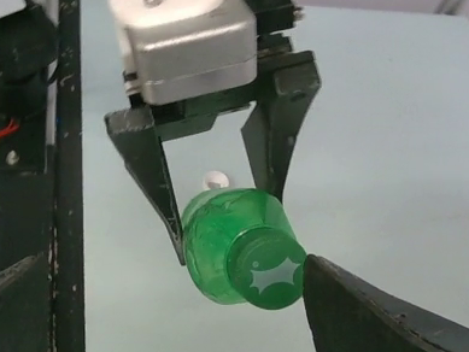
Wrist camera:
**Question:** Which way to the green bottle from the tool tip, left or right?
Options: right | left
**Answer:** right

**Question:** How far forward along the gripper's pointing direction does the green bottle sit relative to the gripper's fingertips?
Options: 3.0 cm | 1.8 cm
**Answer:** 1.8 cm

